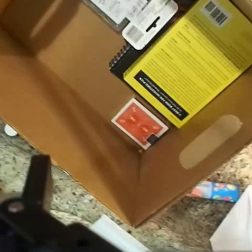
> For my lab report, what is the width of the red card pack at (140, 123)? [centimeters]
6.5 centimeters.
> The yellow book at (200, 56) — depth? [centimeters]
65.3 centimeters.
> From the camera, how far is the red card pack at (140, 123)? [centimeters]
74.7 centimeters.
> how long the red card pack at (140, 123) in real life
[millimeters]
92 millimeters.
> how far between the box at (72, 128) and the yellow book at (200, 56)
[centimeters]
24.6 centimeters.
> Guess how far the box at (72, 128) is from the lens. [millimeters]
652 millimeters.
